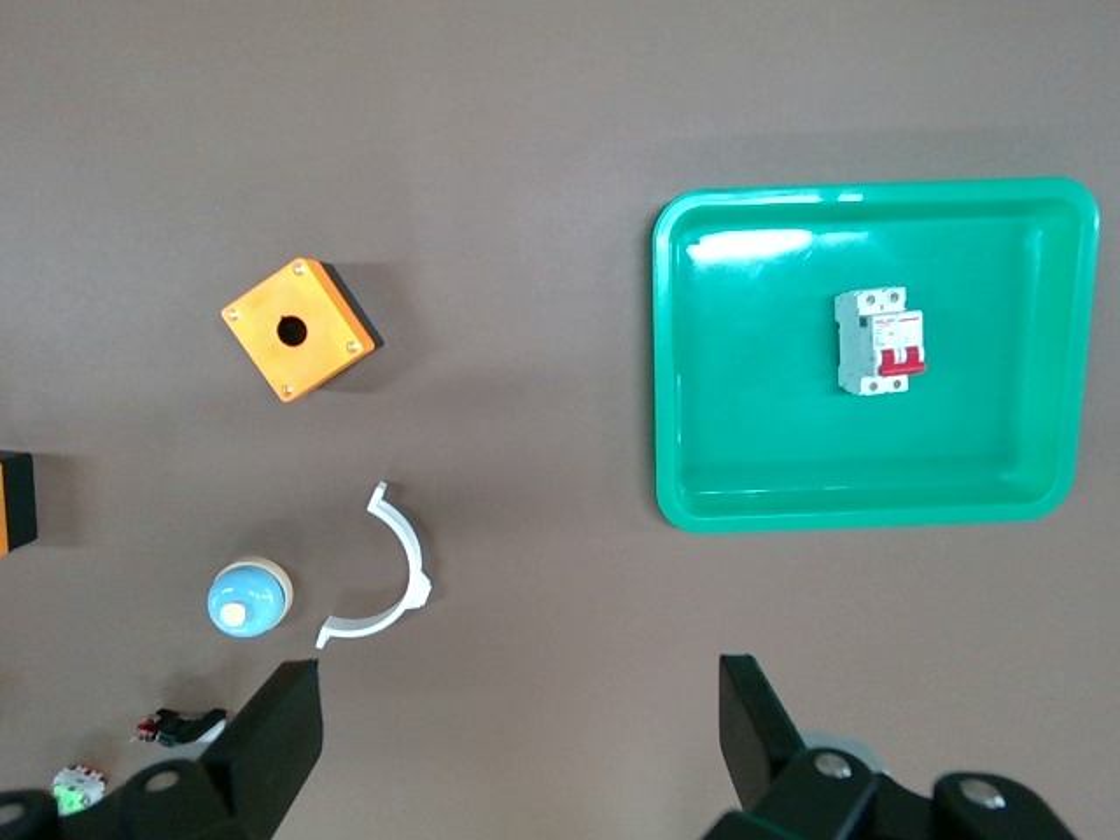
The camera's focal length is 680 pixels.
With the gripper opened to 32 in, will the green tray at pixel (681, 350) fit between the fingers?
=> Yes.
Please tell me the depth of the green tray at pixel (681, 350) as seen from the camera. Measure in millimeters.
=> 542 mm.
